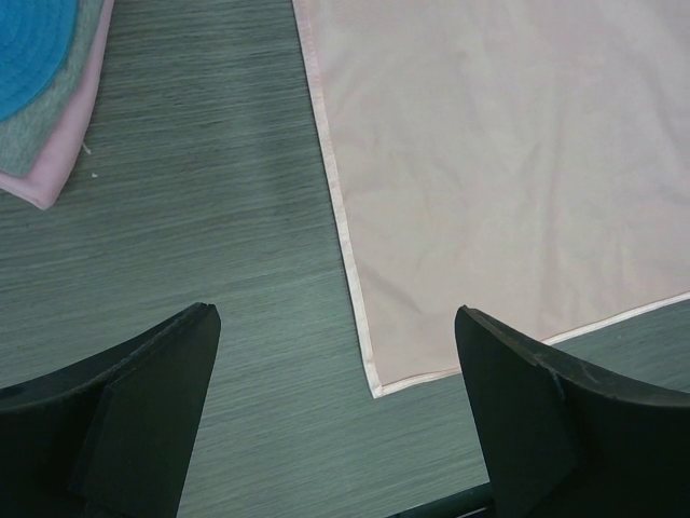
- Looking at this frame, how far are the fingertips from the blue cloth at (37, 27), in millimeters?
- 208 mm.
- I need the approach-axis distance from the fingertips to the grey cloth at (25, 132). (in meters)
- 0.110 m.
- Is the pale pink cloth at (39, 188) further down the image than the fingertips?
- No.
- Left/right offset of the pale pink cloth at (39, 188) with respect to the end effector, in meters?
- Left by 0.165 m.
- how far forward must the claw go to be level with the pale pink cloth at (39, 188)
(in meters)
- 0.099 m.
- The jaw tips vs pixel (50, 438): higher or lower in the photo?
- Higher.
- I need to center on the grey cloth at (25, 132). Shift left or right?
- Left.
